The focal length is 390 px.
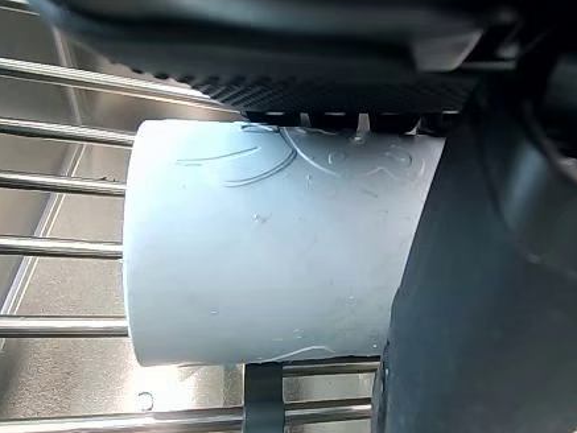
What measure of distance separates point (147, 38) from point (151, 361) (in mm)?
71

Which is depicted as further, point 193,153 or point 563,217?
point 193,153

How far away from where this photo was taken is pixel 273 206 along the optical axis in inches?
3.47

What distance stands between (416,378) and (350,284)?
2.9cm

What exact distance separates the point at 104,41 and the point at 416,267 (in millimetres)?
49

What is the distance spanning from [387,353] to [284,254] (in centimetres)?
3.0

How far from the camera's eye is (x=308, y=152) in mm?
94

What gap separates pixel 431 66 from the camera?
0.154ft

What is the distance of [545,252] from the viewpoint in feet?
0.123

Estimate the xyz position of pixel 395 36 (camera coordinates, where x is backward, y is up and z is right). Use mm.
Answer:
(-43, 20, 12)

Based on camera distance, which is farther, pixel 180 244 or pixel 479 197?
pixel 180 244

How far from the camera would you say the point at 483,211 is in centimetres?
4.1

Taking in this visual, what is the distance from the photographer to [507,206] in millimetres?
38

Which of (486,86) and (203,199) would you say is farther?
(203,199)

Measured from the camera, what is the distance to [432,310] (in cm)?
5.1

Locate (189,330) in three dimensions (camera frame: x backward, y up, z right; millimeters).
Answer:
(-88, -24, -21)

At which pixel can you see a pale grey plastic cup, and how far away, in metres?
(268, 239), 0.087 metres

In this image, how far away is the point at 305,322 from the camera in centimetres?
8.7
